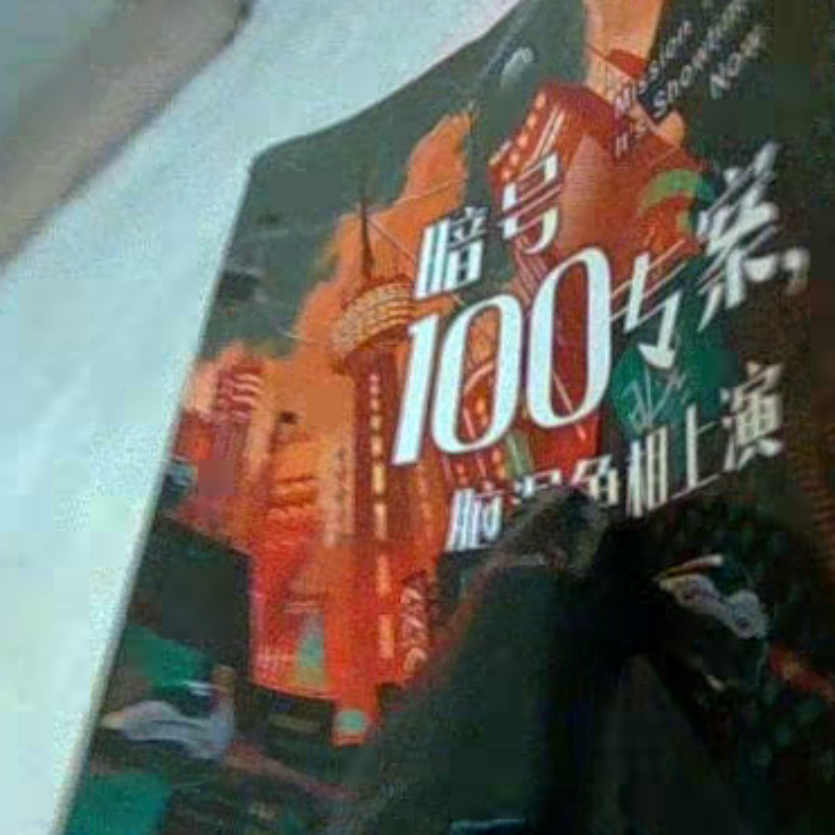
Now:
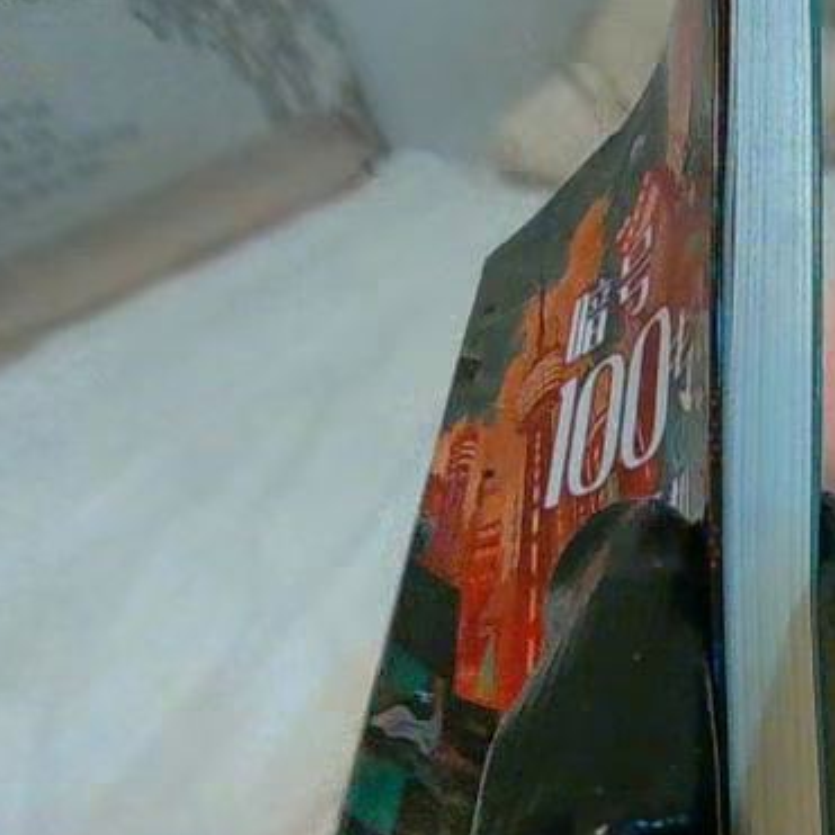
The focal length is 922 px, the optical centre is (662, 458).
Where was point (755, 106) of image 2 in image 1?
moved
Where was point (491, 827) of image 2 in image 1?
on the gripper
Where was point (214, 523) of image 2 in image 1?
[137, 452]
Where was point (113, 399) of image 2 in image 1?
[28, 353]
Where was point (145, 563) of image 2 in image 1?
[75, 518]
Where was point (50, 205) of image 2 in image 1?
out of view
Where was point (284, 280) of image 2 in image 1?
[174, 166]
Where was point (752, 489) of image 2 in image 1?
moved
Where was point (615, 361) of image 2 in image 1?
moved
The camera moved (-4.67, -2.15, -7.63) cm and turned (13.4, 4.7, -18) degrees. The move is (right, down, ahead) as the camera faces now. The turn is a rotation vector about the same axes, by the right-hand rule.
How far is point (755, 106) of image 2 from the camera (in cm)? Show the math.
Match in image 1: it moved, so can't triangulate
Depth ≈ 9.5 cm
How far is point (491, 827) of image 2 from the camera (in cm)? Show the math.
Match in image 1: it moves with the camera, so can't triangulate
Depth ≈ 6.2 cm
